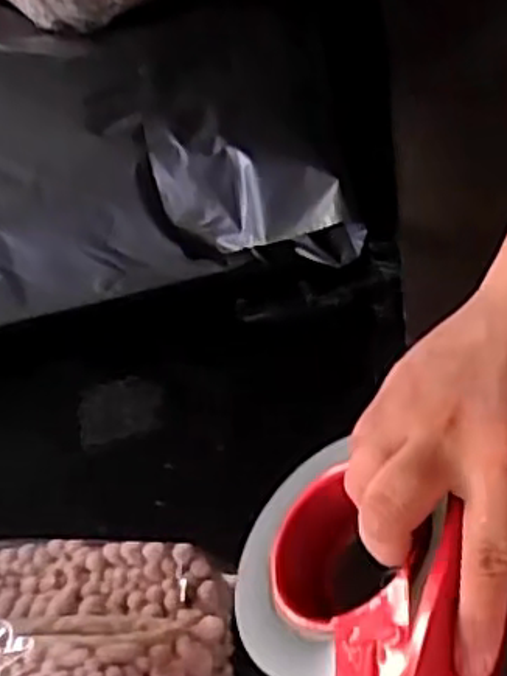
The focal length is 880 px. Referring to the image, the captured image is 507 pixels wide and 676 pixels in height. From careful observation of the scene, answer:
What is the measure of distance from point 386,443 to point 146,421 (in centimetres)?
24.4

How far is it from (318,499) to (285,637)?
6.2cm

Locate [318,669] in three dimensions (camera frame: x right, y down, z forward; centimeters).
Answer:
(2.7, 13.3, 35.2)

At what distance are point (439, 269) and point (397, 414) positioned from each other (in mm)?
1249

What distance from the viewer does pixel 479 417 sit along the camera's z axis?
33.2cm

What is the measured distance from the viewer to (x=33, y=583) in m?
0.47

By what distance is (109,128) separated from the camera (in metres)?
0.58

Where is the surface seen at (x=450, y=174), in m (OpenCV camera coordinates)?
(0.322, -0.265, 1.401)

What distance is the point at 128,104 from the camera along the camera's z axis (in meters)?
0.58

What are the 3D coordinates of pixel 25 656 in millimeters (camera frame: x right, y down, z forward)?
(-98, 141, 406)

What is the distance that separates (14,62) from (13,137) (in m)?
0.08

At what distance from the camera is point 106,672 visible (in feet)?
1.29

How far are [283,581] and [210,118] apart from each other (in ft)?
1.02

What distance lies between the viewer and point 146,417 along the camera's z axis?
563 millimetres

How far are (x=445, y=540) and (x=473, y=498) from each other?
0.074 feet

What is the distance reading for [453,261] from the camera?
155.0 cm

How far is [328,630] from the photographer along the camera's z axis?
0.35 m

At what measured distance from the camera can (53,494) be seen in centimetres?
54.7
